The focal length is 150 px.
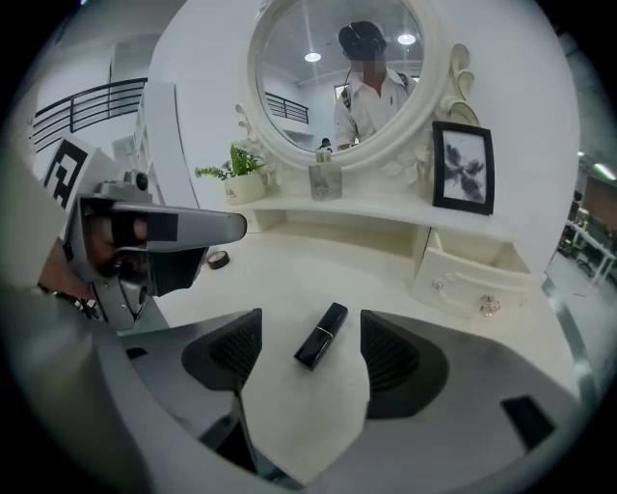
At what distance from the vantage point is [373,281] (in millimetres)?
207

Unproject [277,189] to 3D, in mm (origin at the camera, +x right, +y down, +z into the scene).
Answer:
(-107, -165, 440)

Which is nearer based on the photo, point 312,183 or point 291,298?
point 291,298

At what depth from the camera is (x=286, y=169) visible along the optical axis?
38.9 cm

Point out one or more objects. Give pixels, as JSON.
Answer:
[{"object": "little drawer", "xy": [467, 281]}, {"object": "round mirror", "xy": [338, 73]}]

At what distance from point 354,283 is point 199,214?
0.681 feet

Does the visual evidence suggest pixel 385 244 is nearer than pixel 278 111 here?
Yes

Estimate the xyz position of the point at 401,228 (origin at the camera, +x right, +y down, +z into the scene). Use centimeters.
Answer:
(20.2, -3.0, 29.5)

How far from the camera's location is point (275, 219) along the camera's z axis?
448mm

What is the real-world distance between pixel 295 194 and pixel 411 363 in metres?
0.411

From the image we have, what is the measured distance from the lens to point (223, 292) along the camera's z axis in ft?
0.743

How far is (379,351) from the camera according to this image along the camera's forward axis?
0.064m

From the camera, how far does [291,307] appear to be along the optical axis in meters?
0.190

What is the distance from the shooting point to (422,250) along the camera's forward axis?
0.214 m

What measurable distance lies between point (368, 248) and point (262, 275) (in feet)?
0.696

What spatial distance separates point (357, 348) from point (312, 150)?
41.7cm

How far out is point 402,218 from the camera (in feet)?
0.621

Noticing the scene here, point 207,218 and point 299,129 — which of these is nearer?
point 207,218
